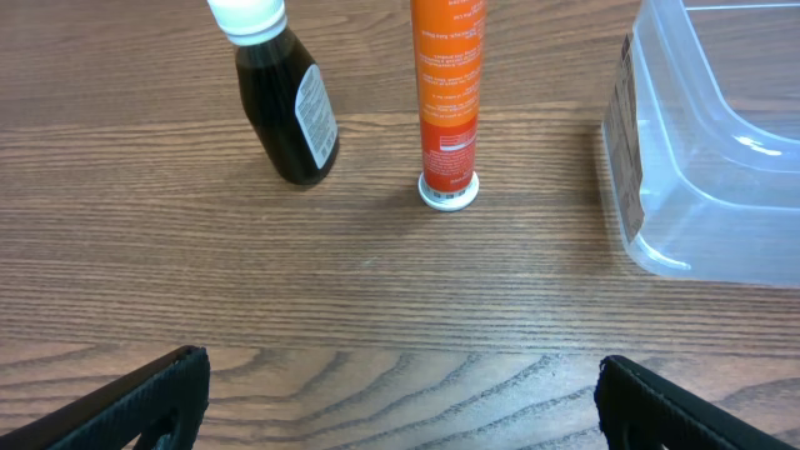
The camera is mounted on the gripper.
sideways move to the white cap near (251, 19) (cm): left by 6.2
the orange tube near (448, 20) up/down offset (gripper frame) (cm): up by 7.5
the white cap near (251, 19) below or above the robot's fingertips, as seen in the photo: above
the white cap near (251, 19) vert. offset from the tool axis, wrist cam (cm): up by 7.6
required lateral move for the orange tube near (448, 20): right
